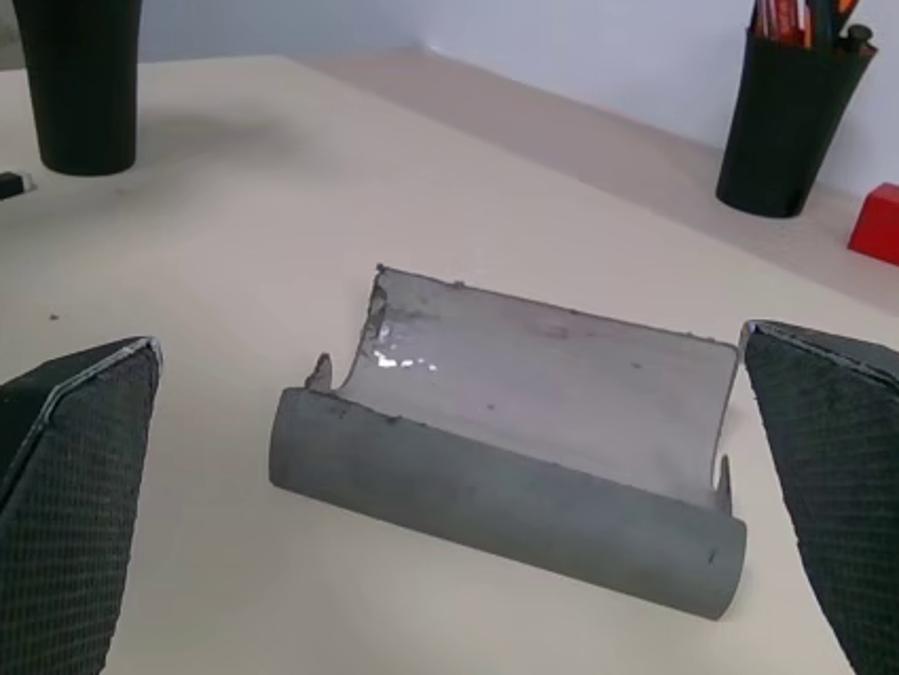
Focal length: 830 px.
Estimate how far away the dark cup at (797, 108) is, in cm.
55.0
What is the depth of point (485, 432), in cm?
31.7
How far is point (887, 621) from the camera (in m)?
0.07
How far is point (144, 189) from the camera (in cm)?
50.5
